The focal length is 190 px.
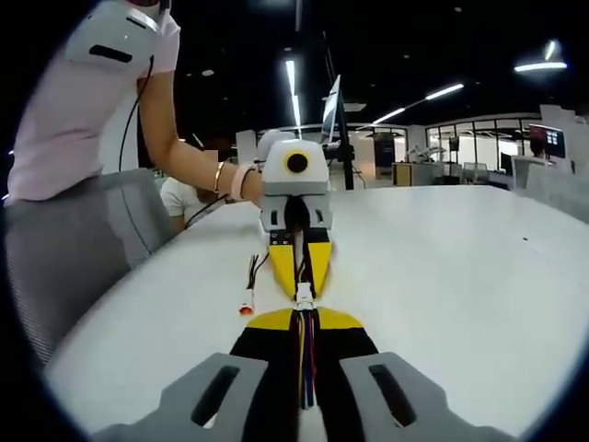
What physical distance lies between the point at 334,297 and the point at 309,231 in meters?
0.067

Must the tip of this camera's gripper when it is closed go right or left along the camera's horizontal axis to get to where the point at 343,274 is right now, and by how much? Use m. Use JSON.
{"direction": "right", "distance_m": 0.028}

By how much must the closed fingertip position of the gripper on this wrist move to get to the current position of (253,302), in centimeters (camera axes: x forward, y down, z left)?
(2.0, 0.9, 5.1)

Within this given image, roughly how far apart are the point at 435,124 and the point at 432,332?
651.0 cm

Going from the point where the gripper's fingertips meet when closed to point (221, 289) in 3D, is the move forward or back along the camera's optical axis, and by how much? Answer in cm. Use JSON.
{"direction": "forward", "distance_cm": 4.0}

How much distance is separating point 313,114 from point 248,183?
5.590 m

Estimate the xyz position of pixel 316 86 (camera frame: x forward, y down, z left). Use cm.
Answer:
(337.7, -296.0, -31.6)

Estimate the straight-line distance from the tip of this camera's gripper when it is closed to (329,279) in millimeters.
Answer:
46

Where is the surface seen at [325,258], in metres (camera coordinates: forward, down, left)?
(0.161, 0.028, -0.020)

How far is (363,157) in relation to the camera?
4.939 metres

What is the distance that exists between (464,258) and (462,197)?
407 mm

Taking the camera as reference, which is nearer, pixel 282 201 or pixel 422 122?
pixel 282 201

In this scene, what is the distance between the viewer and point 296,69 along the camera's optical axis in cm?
260.9

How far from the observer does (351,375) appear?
0.047 m

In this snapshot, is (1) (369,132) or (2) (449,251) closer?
(2) (449,251)

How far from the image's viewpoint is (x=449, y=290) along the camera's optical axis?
12.1cm

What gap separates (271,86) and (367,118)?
3.045 m

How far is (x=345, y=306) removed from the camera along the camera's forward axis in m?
0.134

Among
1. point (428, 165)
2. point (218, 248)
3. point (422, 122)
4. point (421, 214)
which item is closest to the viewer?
point (218, 248)

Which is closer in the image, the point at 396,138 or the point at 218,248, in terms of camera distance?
the point at 218,248

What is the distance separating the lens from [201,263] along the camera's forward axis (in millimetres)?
222

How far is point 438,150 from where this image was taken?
3.902 meters

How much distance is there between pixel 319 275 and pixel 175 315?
131 millimetres

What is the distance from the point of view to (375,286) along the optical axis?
0.150 meters

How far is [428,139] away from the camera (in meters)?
4.694

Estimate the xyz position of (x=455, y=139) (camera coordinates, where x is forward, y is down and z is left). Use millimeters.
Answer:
(2958, -1873, -3373)

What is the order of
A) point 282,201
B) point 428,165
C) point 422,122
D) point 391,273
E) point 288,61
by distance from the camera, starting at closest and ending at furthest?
point 391,273, point 282,201, point 288,61, point 428,165, point 422,122
